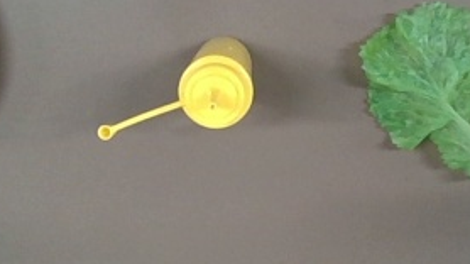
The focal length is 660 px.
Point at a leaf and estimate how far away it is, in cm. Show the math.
Location: (431, 61)
Opposite edges: (412, 11), (460, 169)
Size in the image = sqrt((460 - 412)^2 + (169 - 11)^2) = 165 px
Physical size ≈ 13.9 cm
Distance from the camera = focal length * physical size / size in the image = 660 * 13.9 / 165 = 55.6 cm
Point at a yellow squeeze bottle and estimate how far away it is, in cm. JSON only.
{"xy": [217, 80], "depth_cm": 40.7}
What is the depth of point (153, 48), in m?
0.555
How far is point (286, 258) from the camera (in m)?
0.590
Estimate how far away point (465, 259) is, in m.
0.588
